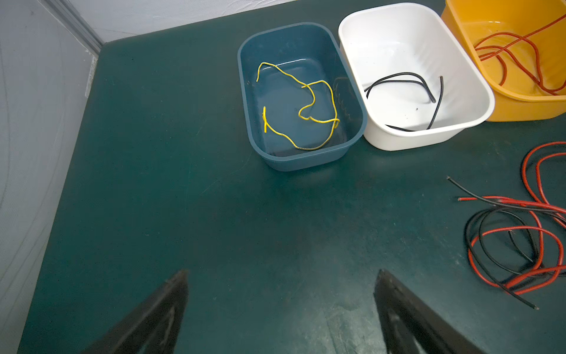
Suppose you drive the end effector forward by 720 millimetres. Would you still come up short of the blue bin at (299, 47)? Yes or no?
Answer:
no
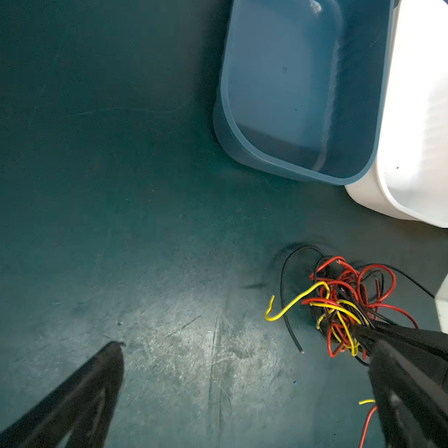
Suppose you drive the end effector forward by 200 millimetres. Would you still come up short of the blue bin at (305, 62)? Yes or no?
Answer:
yes
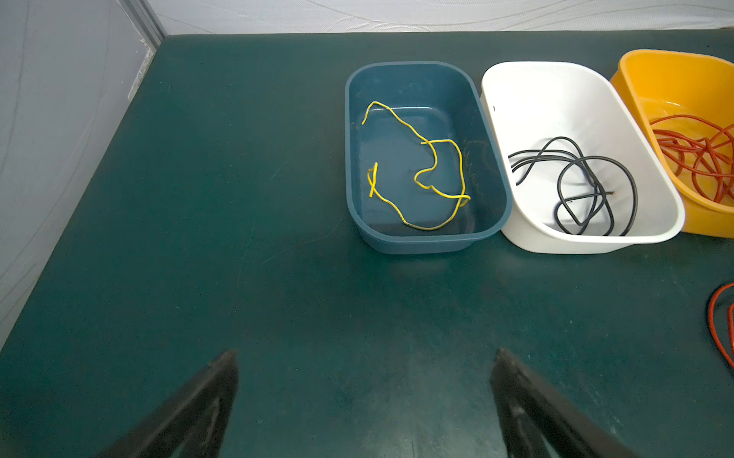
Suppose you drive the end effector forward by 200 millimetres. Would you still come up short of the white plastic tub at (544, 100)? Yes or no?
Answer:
yes
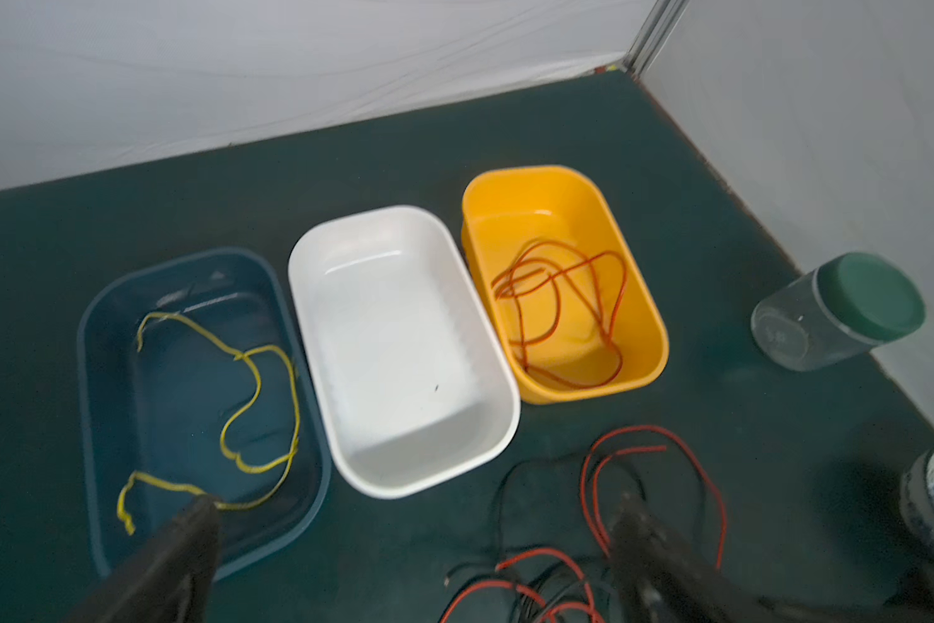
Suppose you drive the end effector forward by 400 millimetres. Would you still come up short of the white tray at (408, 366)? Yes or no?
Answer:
no
